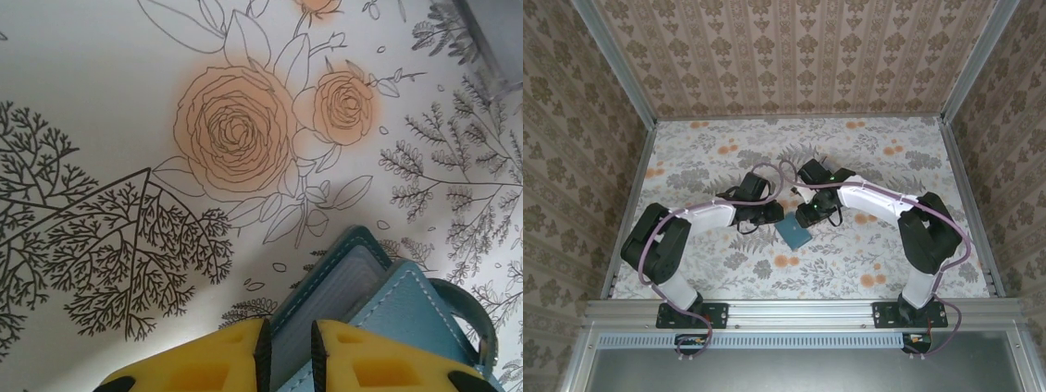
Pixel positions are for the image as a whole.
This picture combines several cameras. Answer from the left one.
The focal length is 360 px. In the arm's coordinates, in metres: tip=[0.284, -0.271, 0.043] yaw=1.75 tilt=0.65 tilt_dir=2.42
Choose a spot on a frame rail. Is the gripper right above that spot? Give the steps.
Frame rail: pixel (504, 28)
Going straight down, the gripper lands at: (248, 304)
Gap right in the picture ≈ 0.107 m
Gap up in the picture ≈ 0.101 m
Picture right, in the arm's axes = (cos(yaw), sin(yaw)) = (cos(1.75), sin(1.75)) = (-0.178, 0.984)
Picture up, in the arm's axes = (-sin(yaw), cos(yaw)) = (-0.984, -0.178)
Move = gap right × picture right + gap up × picture up = 0.107 × (-0.178, 0.984) + 0.101 × (-0.984, -0.178) = (-0.118, 0.087) m
Goal = tip + move = (0.284, -0.271) + (-0.118, 0.087) = (0.166, -0.184) m
Length of the move = √((-0.118)² + 0.087²) = 0.147 m
Lined up (within 0.02 m)? 0.147 ≥ 0.02, so no
